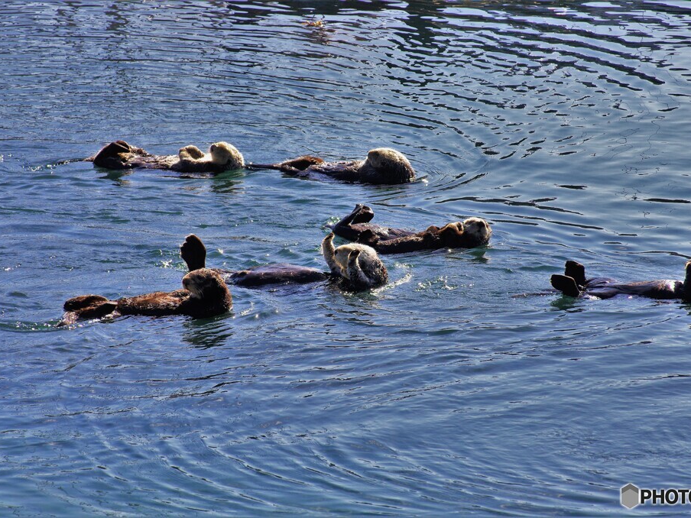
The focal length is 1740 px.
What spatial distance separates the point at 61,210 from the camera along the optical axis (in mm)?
19298

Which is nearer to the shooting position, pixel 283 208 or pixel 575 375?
pixel 575 375

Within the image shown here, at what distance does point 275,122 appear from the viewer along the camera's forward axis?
87.8 ft

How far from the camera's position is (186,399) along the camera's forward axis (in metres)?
11.6

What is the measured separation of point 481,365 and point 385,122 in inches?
557

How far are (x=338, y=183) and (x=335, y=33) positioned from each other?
14.6 m

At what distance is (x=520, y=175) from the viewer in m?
23.0

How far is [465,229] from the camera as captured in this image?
17.7m

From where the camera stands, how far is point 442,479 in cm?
995

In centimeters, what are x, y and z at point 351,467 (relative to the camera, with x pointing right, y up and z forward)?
(3, -121, 1016)

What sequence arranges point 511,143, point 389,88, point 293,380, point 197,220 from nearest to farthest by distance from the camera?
point 293,380 → point 197,220 → point 511,143 → point 389,88

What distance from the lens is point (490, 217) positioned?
20109 millimetres

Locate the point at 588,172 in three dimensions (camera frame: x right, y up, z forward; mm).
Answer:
(3213, 1149, 23047)

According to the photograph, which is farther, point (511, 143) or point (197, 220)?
point (511, 143)

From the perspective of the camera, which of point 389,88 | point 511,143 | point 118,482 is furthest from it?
point 389,88

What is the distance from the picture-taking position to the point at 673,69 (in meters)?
30.3

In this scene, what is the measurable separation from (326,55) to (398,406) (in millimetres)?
22100

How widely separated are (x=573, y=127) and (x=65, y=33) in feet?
43.5

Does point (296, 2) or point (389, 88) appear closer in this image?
point (389, 88)

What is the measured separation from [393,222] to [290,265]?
12.4ft

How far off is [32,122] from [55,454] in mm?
15916

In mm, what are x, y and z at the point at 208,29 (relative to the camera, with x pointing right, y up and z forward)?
(-2903, 4860, 36906)

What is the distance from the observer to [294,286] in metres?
15.5
